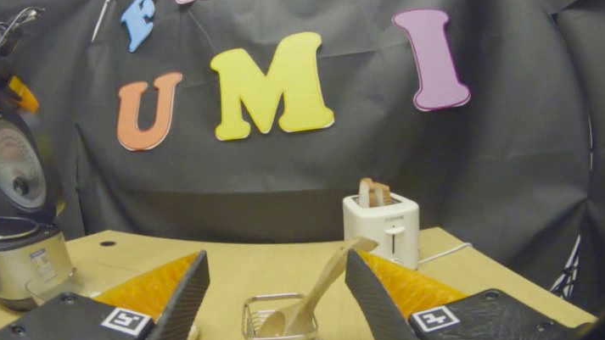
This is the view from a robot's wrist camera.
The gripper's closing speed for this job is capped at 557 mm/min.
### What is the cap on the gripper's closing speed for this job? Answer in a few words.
557 mm/min

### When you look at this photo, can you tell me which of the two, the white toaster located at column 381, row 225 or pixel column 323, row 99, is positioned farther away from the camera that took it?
pixel column 323, row 99

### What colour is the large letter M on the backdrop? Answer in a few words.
Yellow

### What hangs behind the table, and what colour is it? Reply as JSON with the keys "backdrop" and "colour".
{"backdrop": "cloth or sheet", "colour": "black"}

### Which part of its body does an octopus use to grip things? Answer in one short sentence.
An octopus grips things with the suckers on its arms.

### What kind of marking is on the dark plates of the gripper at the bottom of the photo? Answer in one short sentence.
Each plate has a square black-and-white printed marker on it.

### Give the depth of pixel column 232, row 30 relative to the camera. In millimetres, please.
786

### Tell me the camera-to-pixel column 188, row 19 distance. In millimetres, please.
846

